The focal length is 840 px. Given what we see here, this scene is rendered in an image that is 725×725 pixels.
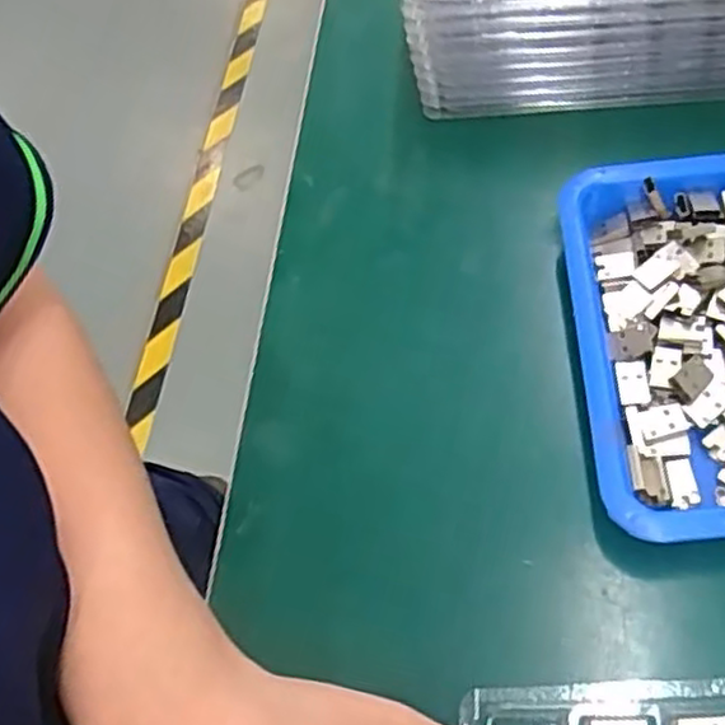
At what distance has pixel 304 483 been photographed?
34.9 cm

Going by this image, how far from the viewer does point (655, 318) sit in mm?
325

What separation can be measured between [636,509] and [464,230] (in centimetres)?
16.3

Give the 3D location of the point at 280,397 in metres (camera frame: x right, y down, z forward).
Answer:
(-0.032, 0.014, 0.371)

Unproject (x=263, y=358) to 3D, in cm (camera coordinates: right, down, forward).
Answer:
(-4.0, -0.3, 38.0)

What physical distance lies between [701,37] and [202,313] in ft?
3.832

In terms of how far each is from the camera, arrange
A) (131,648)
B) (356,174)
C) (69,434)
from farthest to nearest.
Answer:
1. (356,174)
2. (69,434)
3. (131,648)

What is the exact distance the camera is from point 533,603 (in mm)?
306

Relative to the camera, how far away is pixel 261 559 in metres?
0.336

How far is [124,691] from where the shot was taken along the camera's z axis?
27.3cm

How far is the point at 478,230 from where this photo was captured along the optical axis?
393mm

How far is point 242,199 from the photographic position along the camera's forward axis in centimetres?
147.0

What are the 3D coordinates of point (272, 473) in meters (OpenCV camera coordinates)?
(-0.033, 0.044, 0.354)

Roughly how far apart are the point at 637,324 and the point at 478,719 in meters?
0.157

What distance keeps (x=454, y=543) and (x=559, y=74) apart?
0.239 metres

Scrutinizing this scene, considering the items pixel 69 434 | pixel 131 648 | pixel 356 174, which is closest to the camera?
pixel 131 648

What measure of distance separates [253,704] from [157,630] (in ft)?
0.133

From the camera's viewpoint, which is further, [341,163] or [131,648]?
[341,163]

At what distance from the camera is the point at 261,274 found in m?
1.449

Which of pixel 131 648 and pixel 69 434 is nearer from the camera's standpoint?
pixel 131 648

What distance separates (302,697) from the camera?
0.285 meters

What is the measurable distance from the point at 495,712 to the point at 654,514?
85 millimetres
